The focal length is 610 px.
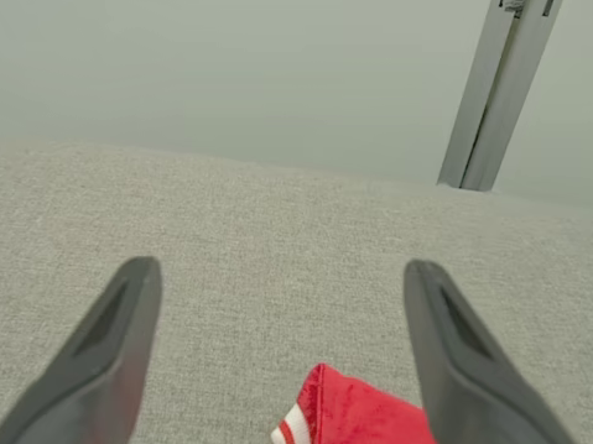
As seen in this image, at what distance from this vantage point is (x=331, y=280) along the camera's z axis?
0.345m

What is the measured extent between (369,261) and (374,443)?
158 millimetres

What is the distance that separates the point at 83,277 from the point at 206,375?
97 millimetres

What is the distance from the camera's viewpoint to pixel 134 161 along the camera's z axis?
464mm

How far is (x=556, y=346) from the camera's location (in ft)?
1.050

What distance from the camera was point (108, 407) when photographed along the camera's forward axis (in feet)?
0.256

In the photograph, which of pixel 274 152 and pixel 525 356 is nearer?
pixel 525 356

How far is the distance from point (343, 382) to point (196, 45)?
1.952 feet

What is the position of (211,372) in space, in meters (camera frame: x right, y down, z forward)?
(-0.038, 0.068, 0.270)

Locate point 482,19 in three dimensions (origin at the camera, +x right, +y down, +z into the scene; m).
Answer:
(0.216, -0.237, 0.723)

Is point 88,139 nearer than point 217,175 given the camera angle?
No

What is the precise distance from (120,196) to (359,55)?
436mm

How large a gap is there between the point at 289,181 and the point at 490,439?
388mm

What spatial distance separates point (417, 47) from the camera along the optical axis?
0.740 m

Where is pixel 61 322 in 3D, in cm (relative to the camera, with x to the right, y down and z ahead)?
(-11.3, 4.8, 28.5)

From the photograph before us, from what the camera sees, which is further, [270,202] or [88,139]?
[88,139]

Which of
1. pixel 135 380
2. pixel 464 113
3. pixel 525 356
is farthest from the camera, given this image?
pixel 464 113

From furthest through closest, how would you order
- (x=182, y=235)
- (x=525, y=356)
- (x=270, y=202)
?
(x=270, y=202) > (x=182, y=235) > (x=525, y=356)

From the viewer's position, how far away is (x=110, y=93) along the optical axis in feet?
2.525

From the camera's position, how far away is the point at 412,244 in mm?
395

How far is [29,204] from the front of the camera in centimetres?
37.9

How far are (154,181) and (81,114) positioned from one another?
16.31 inches

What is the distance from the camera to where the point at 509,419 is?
7.4 centimetres
